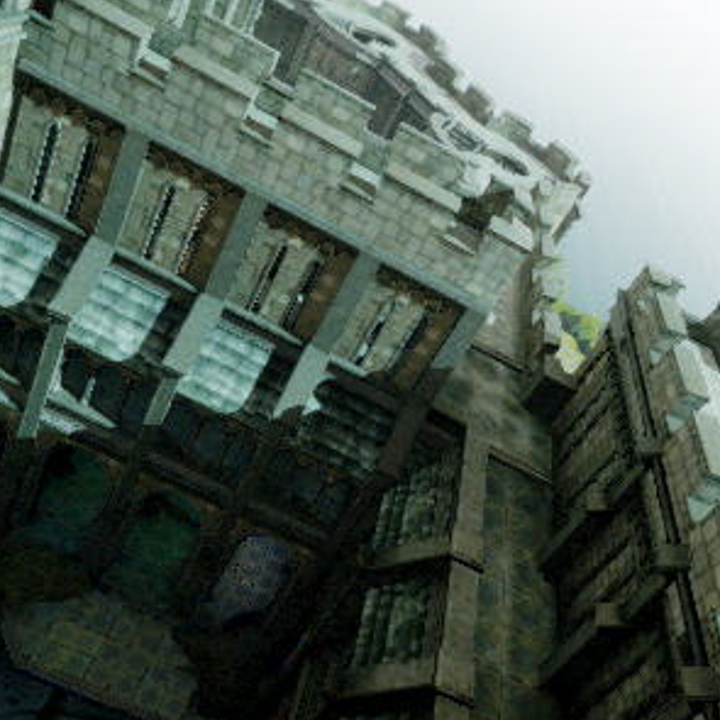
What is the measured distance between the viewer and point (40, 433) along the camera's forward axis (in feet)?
78.9

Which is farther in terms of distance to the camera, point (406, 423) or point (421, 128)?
point (421, 128)

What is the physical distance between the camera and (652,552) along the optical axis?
53.9ft

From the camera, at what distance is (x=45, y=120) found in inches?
793

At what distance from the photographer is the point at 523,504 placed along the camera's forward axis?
22.1m

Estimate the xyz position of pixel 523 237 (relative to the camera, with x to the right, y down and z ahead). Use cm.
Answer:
(421, -310, 1946)

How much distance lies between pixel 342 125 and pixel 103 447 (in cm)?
1167

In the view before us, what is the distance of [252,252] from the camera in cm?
2098

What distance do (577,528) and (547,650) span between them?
2.98 meters

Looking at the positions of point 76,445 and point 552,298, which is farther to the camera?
point 552,298

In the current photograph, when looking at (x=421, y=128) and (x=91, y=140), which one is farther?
(x=421, y=128)

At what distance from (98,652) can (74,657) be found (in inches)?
29.4

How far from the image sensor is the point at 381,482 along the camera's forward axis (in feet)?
73.2

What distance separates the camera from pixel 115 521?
24693 mm

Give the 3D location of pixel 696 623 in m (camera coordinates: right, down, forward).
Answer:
(6.07, 4.71, 13.61)

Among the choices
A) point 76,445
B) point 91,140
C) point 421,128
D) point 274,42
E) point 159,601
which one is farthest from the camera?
point 274,42

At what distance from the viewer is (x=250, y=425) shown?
22.2 m

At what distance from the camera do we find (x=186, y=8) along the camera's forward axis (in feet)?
97.0

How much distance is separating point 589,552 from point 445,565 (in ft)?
12.0

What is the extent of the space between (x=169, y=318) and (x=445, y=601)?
10.8 m

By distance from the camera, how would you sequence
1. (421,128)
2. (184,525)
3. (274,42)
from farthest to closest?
(274,42), (421,128), (184,525)

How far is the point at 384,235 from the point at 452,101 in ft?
111

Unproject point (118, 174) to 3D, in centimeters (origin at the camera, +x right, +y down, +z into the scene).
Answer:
(-602, -472, 2025)
